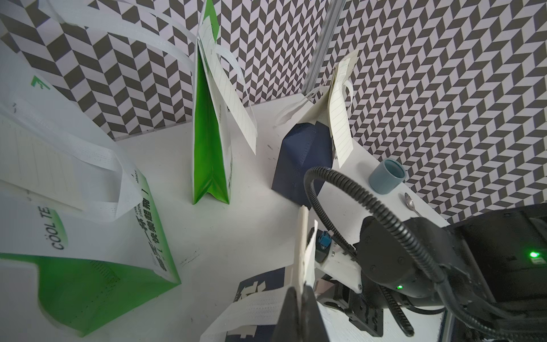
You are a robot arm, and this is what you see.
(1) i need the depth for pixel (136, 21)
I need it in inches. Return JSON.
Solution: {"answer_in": 12.5}
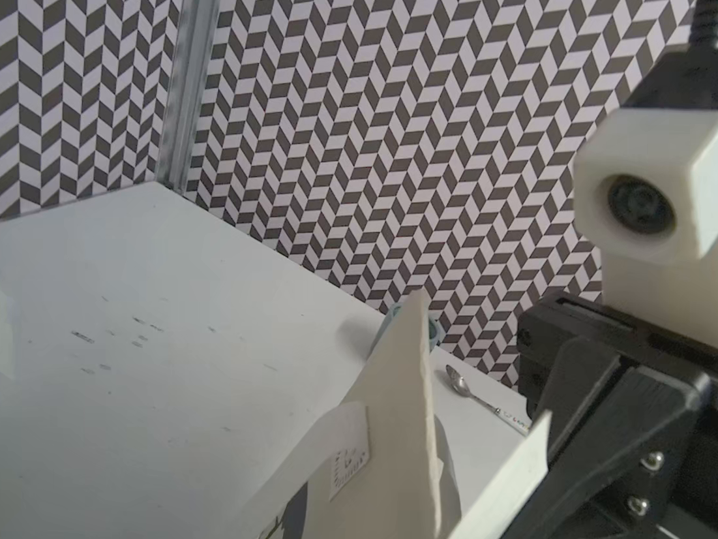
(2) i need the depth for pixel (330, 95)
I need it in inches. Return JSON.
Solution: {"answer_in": 26.0}
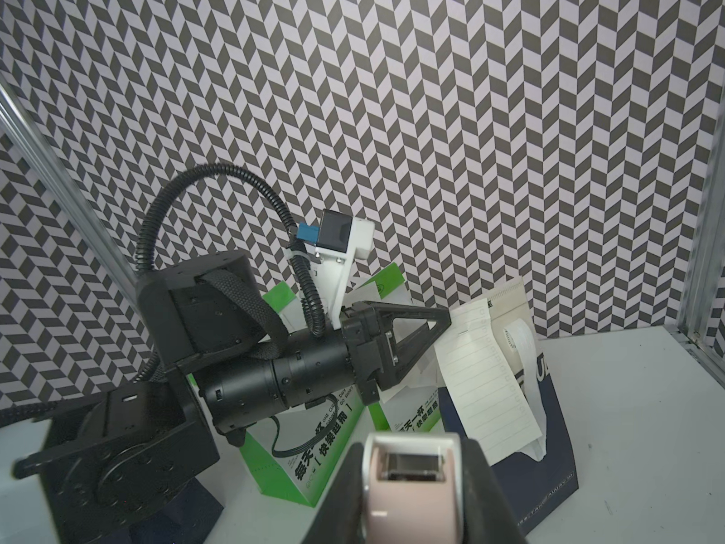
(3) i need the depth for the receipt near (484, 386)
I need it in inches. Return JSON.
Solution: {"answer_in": 10.4}
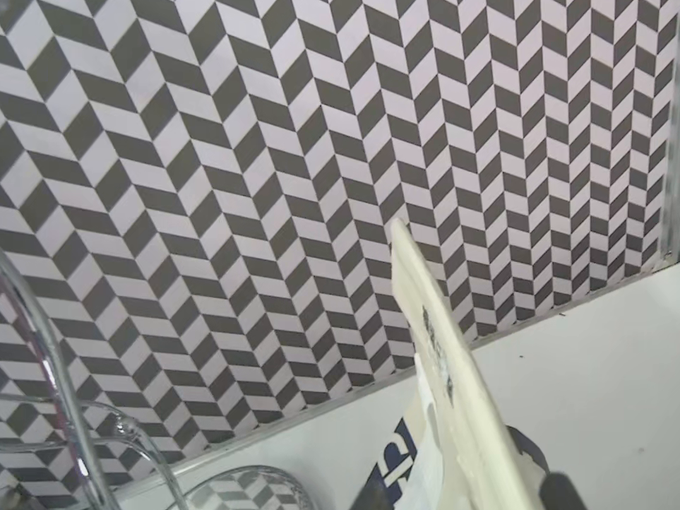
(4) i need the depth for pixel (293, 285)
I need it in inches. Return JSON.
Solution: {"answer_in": 17.2}
